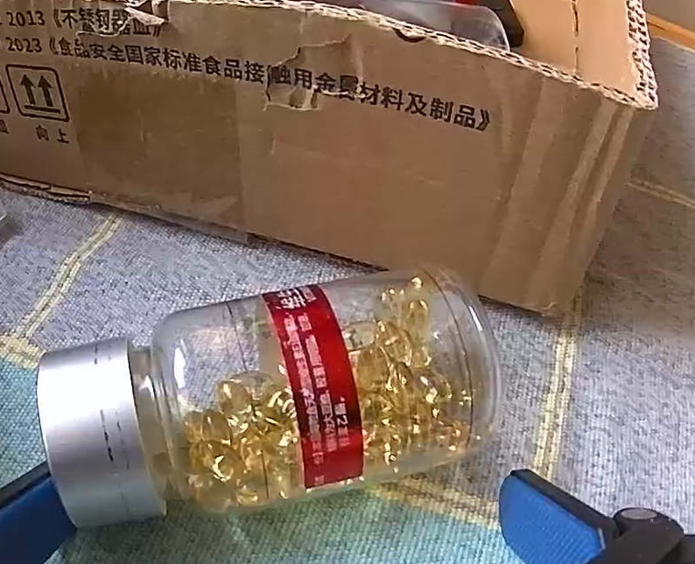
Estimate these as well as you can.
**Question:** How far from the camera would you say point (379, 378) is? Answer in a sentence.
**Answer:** The depth of point (379, 378) is 13 cm.

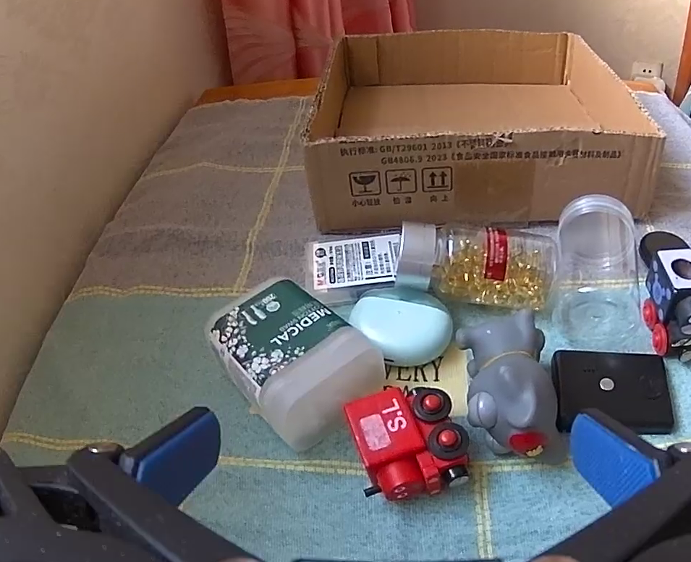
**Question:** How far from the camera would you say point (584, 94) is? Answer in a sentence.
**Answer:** The depth of point (584, 94) is 48 cm.

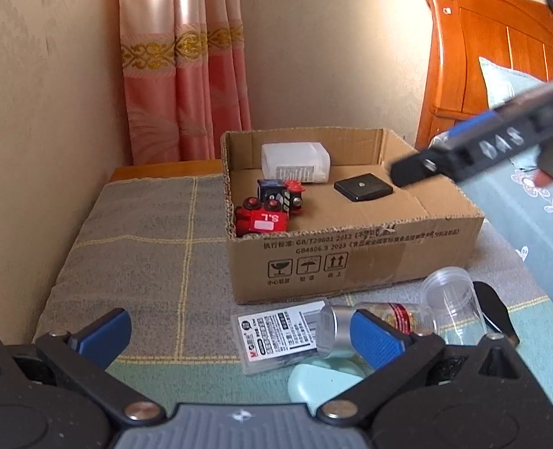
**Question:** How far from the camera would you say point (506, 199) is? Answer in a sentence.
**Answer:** The depth of point (506, 199) is 73 cm.

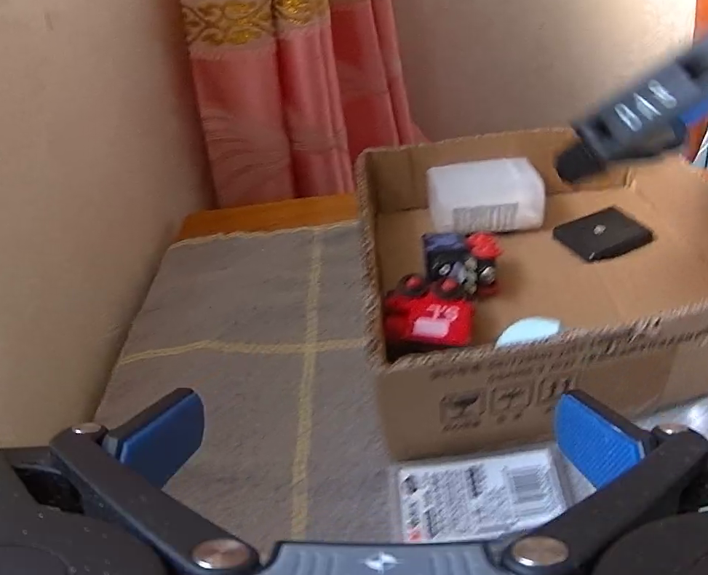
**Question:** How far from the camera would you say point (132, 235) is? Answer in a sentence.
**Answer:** The depth of point (132, 235) is 43 cm.

